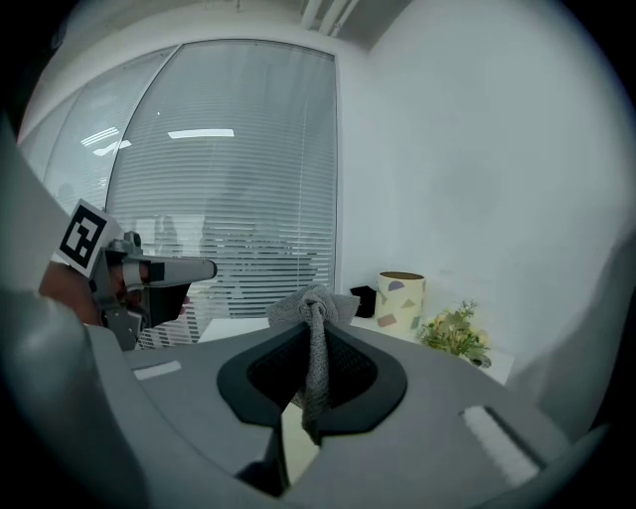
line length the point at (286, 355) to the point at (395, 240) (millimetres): 643
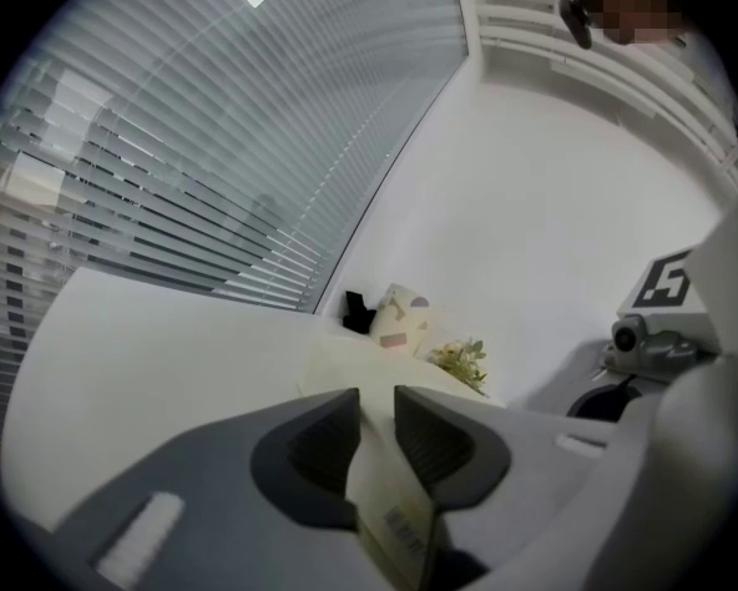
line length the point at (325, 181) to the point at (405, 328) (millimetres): 435
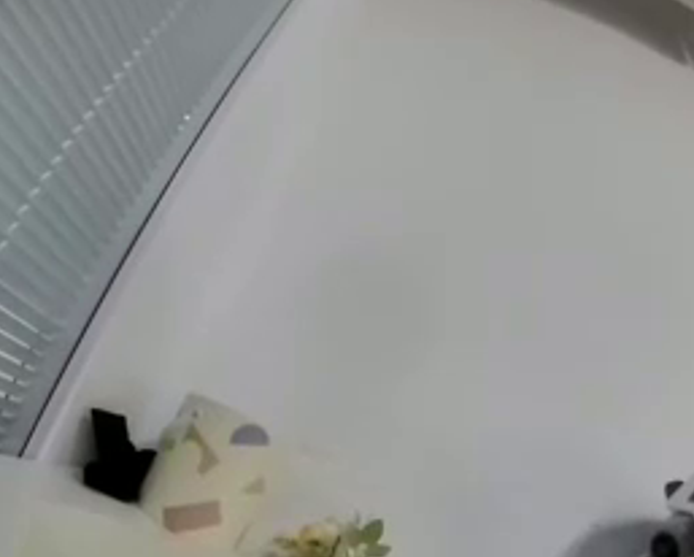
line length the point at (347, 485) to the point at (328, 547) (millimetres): 166
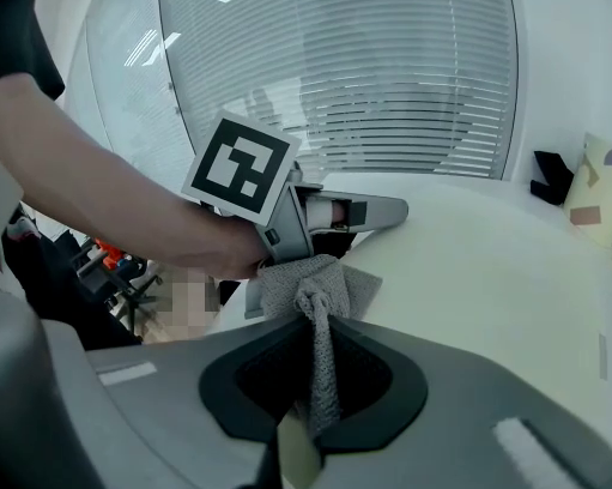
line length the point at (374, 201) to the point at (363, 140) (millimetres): 404
